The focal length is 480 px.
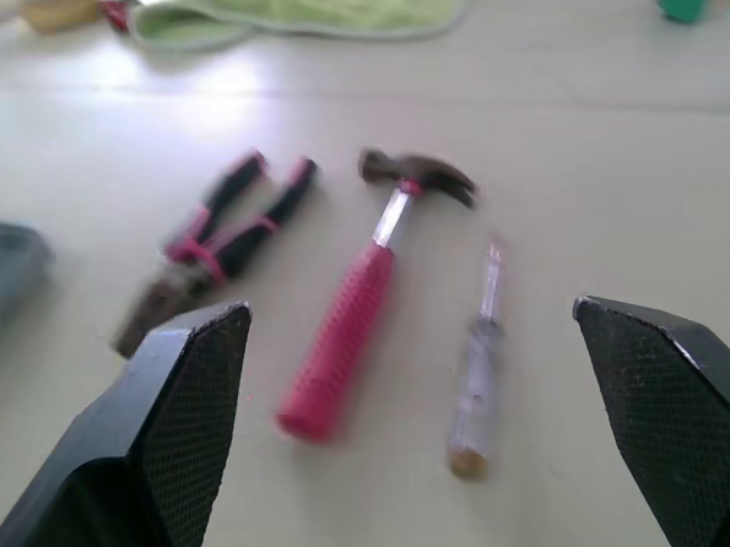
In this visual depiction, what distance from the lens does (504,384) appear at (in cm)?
18.6

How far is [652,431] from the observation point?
7.5cm

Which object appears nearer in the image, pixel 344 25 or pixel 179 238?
pixel 179 238

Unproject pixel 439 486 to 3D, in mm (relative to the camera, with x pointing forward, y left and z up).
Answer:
(165, -26, -74)

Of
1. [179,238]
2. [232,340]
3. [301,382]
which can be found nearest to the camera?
[232,340]

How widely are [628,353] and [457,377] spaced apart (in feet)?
0.37

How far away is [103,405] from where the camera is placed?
0.206 feet

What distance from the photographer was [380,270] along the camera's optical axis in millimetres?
231

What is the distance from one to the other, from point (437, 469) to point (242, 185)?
20.8 centimetres

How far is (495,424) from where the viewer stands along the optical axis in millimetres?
175

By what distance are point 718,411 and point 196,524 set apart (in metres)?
0.07

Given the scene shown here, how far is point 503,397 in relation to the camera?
18.2 cm

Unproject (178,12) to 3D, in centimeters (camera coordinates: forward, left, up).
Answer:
(50.1, 19.4, 27.2)

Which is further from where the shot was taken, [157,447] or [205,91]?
[205,91]

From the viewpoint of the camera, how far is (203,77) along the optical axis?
17.74 inches

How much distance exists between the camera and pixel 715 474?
0.200 feet

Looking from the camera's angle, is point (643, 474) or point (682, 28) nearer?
point (643, 474)

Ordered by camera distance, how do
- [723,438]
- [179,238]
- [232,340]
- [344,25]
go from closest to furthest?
1. [723,438]
2. [232,340]
3. [179,238]
4. [344,25]

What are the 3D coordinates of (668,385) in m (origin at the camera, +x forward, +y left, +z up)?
(0.070, -0.045, -0.017)

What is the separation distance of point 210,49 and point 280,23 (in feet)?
0.25

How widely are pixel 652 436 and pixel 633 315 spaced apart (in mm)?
20

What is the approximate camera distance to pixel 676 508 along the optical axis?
69mm
